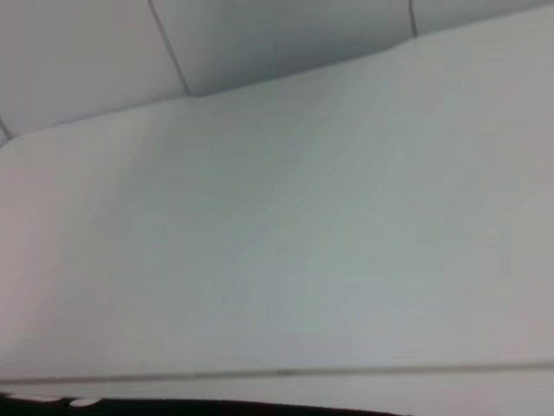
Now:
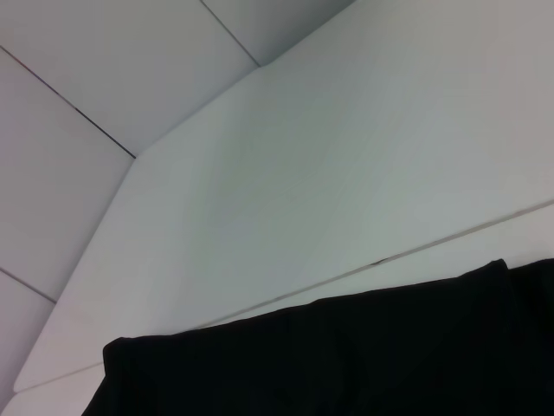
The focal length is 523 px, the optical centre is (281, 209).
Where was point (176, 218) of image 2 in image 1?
[40, 226]
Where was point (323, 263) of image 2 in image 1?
[215, 344]
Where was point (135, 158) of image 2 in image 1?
[12, 138]
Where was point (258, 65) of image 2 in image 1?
[189, 93]
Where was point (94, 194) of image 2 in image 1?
out of view
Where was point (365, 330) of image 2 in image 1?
out of view
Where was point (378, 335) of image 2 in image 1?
out of view
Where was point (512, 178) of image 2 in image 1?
[457, 316]
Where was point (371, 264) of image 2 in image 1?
[276, 366]
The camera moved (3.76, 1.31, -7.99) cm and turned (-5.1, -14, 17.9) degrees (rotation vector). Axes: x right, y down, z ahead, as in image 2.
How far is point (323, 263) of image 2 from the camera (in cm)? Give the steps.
Same point in image 1: (215, 344)
Lens distortion: small
With the camera's turn undone = (215, 344) rotated by (5.1, 14, -17.9) degrees = (379, 290)
Shift in x = 379 − 323 = 56 px
Pixels from centre = 379 − 281 = 98 px
Depth = (focal length × move right − pixels from centre × move ahead) / shift = (523 × 3.76 − 98 × (-7.99)) / 56 = (1966.48 − (-783.02)) / 56 = 2749.5 / 56 = 49.1 cm
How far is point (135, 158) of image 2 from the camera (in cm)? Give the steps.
Same point in image 1: (12, 138)
Lens distortion: small
With the camera's turn undone = (12, 138) rotated by (5.1, 14, -17.9) degrees = (140, 160)
Shift in x = 140 − 135 = 5 px, too small to triangulate
Depth ≈ 118.8 cm
